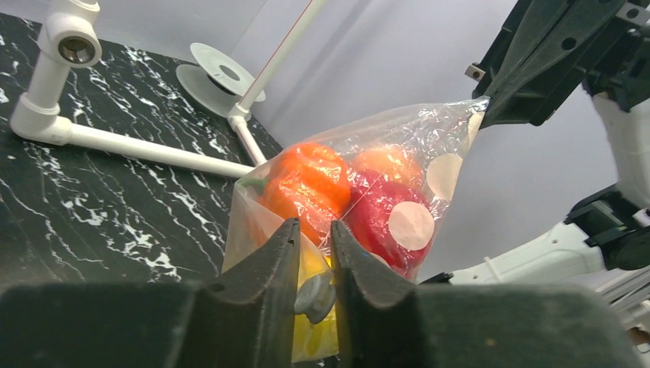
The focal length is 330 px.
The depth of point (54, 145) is 15.2 inches.
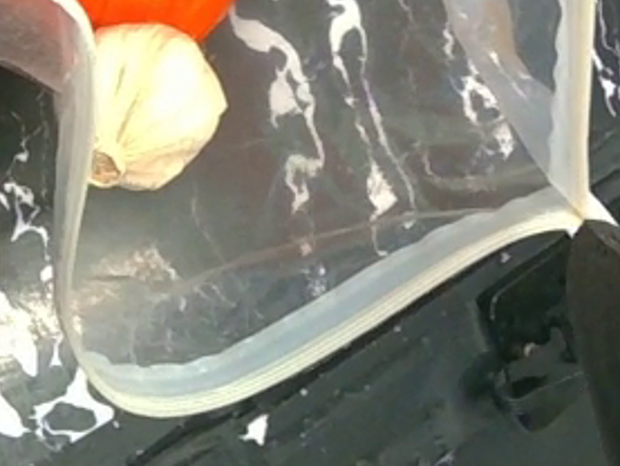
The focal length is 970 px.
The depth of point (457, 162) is 17.5 inches.
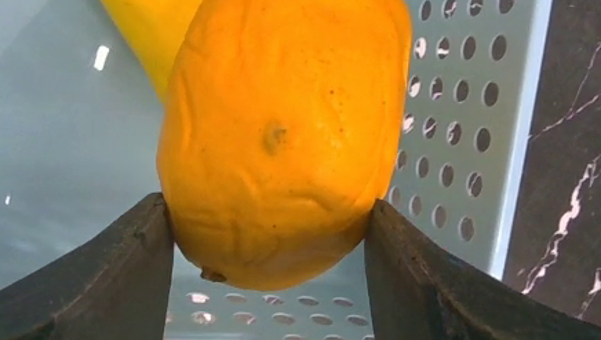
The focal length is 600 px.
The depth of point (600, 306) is 12.3 inches.
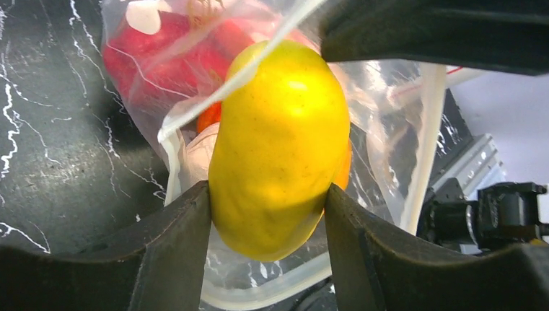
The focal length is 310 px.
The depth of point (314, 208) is 5.1 inches.
